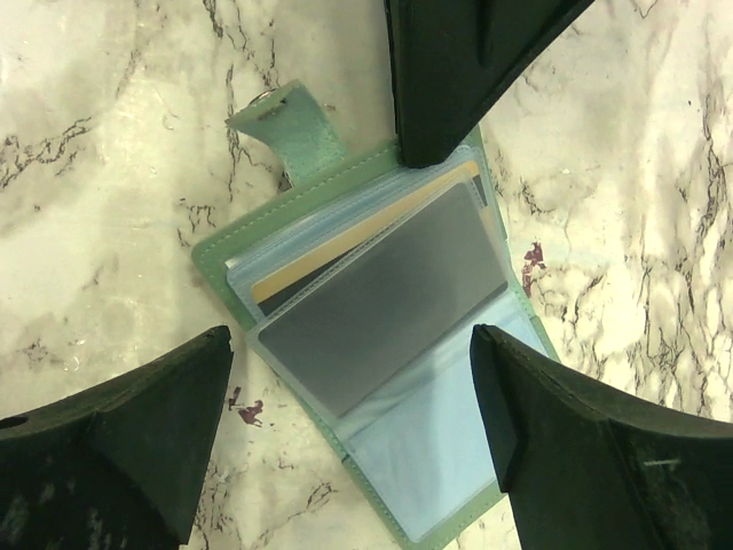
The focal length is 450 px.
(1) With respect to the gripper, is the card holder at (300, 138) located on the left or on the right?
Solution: left
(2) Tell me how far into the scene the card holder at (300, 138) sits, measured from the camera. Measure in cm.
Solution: about 15.0 cm
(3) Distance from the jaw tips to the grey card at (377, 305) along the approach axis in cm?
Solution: about 1.2 cm
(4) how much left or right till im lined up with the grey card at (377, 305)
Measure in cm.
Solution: 0.8 cm right
